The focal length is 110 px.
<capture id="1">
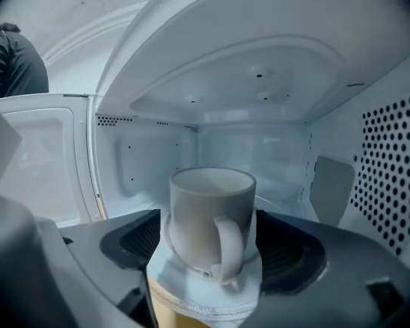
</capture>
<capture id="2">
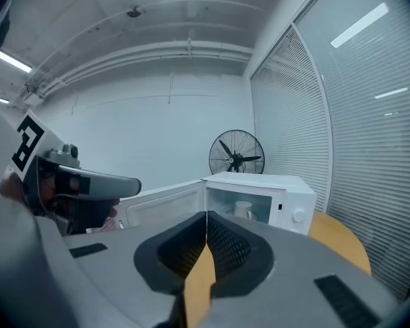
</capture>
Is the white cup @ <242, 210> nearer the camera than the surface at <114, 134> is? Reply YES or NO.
YES
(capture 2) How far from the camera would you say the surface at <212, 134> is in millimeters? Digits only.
1764
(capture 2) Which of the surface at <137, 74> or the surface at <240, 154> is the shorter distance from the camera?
surface at <240, 154>
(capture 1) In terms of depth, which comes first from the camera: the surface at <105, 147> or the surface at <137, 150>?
surface at <105, 147>
